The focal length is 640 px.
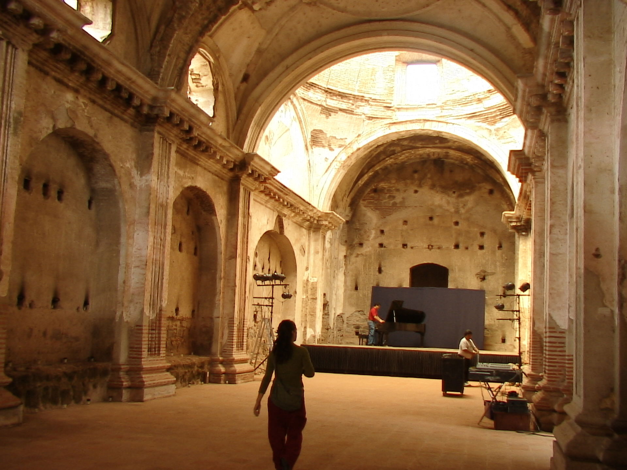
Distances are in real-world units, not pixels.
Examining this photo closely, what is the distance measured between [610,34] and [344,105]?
14415mm

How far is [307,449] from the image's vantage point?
21.3 ft

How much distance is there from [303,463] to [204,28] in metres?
7.79

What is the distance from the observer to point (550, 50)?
8102 millimetres

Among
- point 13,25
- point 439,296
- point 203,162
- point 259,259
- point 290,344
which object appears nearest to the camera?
point 290,344

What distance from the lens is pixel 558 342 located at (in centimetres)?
878

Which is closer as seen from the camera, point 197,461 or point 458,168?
point 197,461

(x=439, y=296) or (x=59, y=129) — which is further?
(x=439, y=296)

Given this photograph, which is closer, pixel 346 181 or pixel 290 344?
pixel 290 344

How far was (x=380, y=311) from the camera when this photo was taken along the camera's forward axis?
72.8ft

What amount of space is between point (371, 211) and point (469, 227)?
360 cm

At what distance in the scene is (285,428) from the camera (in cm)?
489

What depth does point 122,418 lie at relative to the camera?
315 inches

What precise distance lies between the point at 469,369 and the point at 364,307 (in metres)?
13.7

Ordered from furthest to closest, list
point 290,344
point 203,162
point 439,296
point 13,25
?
point 439,296
point 203,162
point 13,25
point 290,344

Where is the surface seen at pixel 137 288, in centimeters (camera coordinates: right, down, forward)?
(-277, 84, 1009)

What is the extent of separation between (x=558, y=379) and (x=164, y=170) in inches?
270

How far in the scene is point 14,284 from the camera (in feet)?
26.8

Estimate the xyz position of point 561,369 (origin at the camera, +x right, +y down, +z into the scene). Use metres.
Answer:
(3.37, 1.83, 8.71)

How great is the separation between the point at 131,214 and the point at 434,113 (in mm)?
12142

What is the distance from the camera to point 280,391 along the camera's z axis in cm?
490

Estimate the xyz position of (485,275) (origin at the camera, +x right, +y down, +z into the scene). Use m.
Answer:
(6.07, 1.44, 22.64)

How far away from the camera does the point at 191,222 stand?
1301 centimetres
